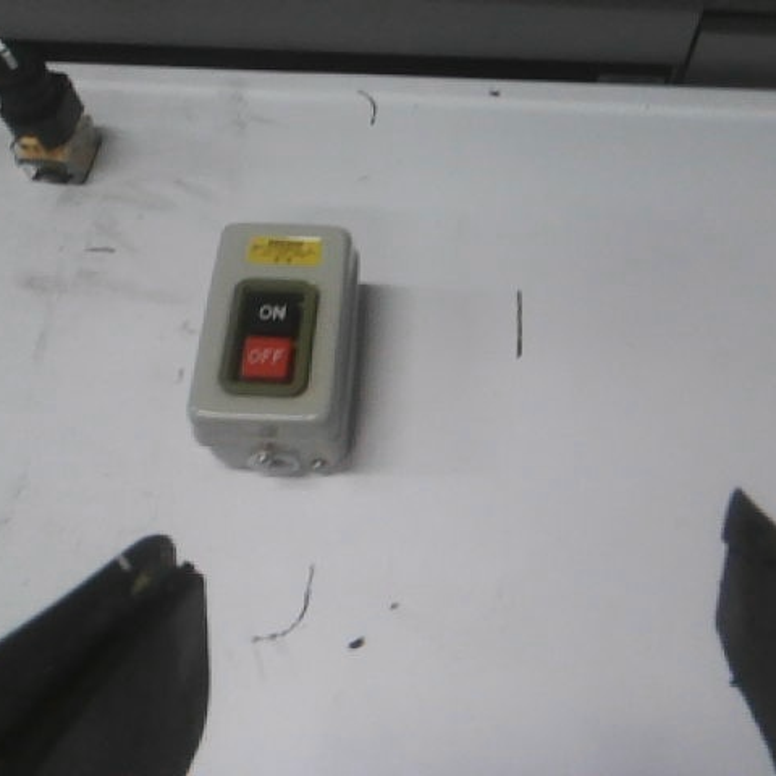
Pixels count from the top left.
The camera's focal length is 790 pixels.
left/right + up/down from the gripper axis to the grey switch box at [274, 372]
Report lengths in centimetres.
left: 6.8 cm; down: 3.7 cm
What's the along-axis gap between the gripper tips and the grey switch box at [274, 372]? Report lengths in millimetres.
185 mm
